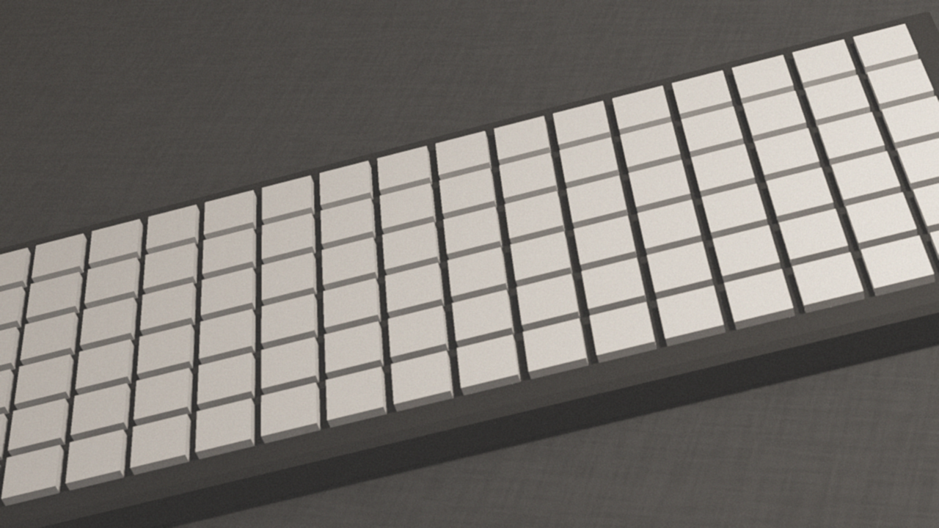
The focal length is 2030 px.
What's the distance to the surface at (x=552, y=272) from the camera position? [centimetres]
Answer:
Around 57.8 cm
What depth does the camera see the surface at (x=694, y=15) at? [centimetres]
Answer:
Around 68.1 cm
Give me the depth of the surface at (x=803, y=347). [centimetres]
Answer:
Around 53.9 cm
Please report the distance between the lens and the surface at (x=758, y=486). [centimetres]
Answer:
Around 52.2 cm
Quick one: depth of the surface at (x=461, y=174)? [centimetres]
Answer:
Around 62.5 cm
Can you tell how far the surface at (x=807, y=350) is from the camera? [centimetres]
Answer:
Around 54.0 cm
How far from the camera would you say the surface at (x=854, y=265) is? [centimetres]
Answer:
Around 54.8 cm
